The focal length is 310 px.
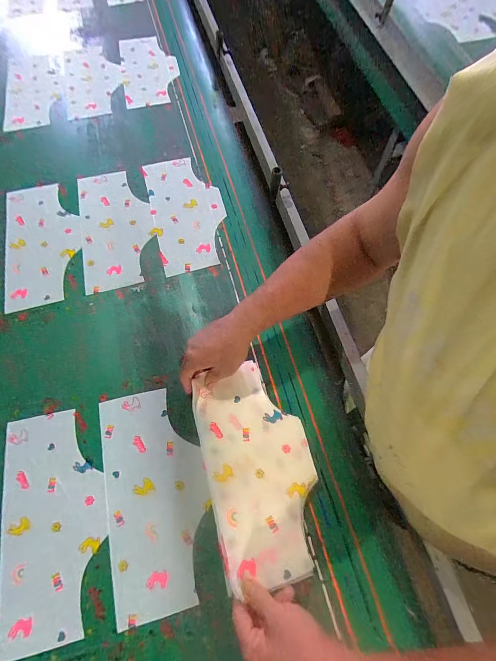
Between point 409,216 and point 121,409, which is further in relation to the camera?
point 121,409

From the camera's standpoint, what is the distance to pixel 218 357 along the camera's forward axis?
1.492 ft

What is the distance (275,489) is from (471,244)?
40.1 centimetres

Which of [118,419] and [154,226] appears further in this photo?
[154,226]

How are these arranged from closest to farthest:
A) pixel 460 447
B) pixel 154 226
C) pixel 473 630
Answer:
1. pixel 460 447
2. pixel 473 630
3. pixel 154 226

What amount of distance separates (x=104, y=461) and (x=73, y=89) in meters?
0.977

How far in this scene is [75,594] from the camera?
0.428 meters

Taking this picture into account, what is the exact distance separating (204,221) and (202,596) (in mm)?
649

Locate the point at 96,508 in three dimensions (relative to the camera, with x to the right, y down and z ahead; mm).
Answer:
(-228, 269, 466)

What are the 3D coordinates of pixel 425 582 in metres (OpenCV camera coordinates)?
(0.256, 0.363, 0.445)

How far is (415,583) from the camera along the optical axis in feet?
1.466

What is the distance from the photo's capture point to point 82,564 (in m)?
0.440

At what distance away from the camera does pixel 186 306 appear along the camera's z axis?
1.937 ft

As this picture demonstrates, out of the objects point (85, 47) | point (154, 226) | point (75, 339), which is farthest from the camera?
point (85, 47)

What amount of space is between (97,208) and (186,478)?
0.590 m

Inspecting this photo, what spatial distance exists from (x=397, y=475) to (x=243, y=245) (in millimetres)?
492

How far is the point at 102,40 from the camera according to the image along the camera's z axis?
3.131 ft

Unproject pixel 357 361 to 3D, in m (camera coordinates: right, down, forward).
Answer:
(0.203, 0.058, 0.573)

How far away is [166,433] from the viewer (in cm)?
50.6

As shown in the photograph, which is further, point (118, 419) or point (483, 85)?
point (118, 419)

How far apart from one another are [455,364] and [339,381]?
1.151ft

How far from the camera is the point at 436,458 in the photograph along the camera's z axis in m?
0.300

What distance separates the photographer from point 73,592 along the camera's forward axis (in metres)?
0.429
